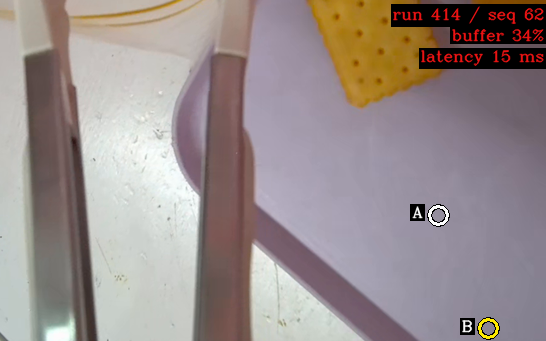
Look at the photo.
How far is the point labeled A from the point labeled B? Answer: 46 millimeters.
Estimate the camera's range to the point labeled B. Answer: 203 millimeters.
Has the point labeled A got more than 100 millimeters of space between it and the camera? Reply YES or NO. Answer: YES.
